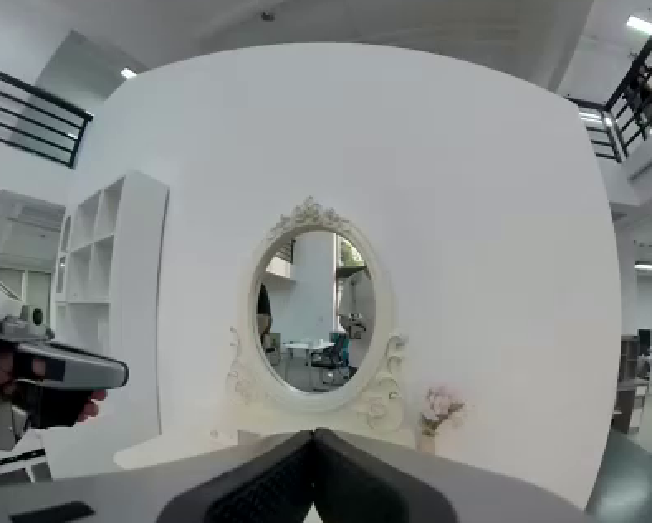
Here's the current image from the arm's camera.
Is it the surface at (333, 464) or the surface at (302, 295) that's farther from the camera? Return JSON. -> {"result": "surface at (302, 295)"}
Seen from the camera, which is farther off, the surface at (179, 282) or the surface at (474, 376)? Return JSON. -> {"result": "surface at (179, 282)"}
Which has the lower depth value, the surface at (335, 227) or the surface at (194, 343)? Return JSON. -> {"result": "surface at (335, 227)"}
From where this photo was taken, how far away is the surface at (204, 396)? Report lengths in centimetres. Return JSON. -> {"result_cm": 89.5}
